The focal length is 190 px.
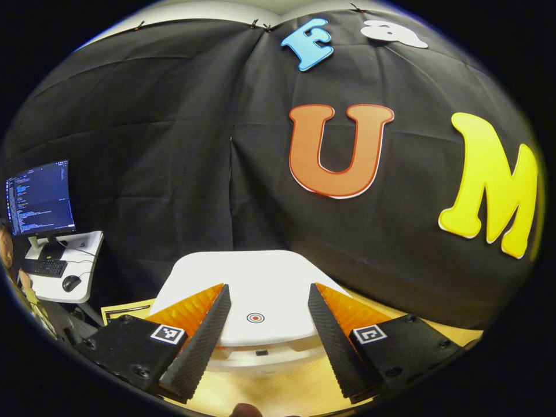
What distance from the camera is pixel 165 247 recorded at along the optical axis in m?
0.709

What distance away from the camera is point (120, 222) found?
579 millimetres

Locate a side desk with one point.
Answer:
(78, 272)

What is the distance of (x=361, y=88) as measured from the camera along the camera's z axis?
13.97 inches

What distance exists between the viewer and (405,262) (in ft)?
1.186

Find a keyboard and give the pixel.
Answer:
[43,266]

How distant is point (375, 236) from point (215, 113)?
740mm

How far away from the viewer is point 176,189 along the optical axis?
0.660 metres

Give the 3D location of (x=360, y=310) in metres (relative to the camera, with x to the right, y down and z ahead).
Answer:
(0.055, 0.076, 0.096)

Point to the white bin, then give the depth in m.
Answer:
(252,341), 0.113 m

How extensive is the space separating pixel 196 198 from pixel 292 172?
0.414 metres

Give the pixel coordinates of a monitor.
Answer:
(40, 197)

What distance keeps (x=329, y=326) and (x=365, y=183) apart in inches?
15.96

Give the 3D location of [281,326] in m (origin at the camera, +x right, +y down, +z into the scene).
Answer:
(0.003, 0.118, 0.133)

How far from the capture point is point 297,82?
48.2cm

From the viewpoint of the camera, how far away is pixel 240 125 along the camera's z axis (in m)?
0.658

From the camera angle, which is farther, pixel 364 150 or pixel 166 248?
pixel 166 248

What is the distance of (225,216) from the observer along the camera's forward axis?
792 mm

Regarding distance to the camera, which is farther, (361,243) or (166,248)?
(166,248)

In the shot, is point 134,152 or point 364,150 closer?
point 364,150

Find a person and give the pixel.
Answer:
(6,249)

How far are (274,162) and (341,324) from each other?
1.920 feet
